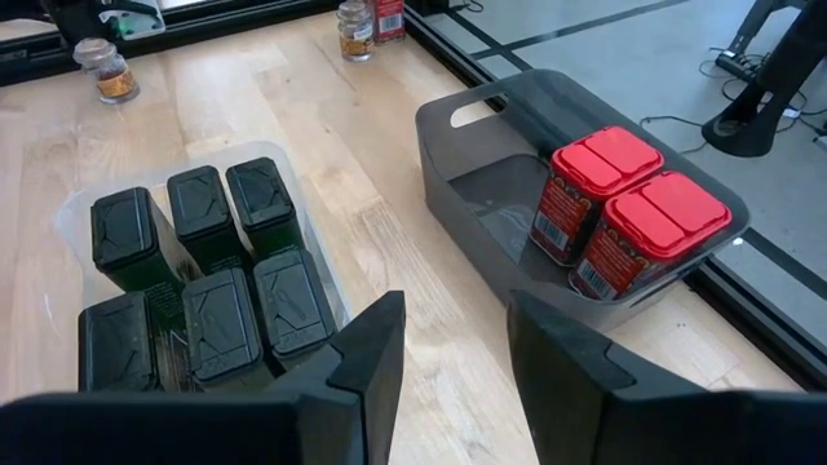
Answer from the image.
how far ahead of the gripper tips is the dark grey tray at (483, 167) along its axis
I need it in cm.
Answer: 29.1
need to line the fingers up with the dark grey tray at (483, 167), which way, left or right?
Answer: right
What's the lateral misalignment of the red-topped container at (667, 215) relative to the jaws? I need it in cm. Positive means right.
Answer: 13.7
